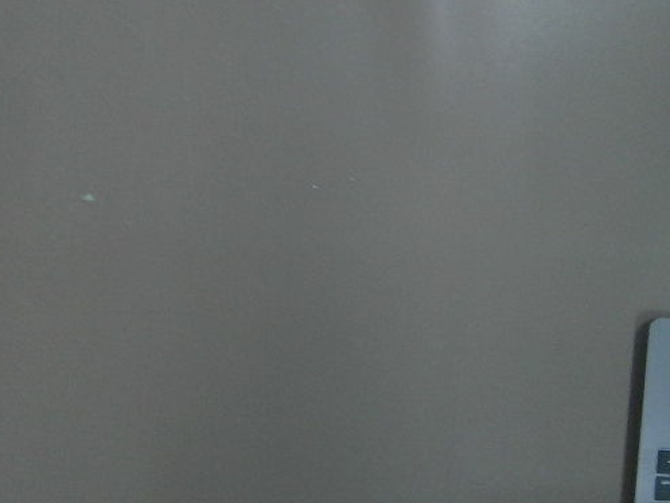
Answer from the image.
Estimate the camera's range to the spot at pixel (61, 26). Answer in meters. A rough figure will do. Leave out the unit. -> 0.37
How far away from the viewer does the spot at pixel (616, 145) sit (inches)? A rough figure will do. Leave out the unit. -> 18
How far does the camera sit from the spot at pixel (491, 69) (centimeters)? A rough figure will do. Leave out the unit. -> 43
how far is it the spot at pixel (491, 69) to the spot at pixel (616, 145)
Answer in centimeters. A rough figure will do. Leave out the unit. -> 11
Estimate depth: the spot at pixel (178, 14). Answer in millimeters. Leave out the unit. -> 386
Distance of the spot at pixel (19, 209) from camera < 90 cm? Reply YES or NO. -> YES
